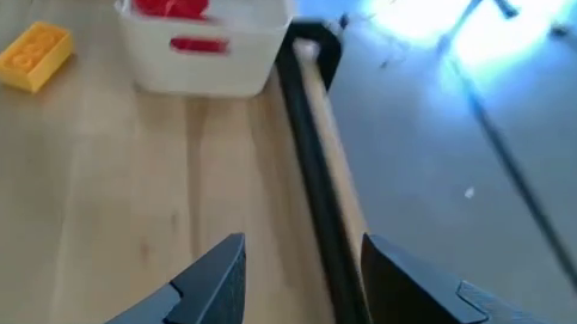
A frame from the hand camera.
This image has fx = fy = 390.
est. length of the yellow-orange block at <26, 63> - 6.8cm
depth reading for the yellow-orange block at <26, 63> - 32.2cm
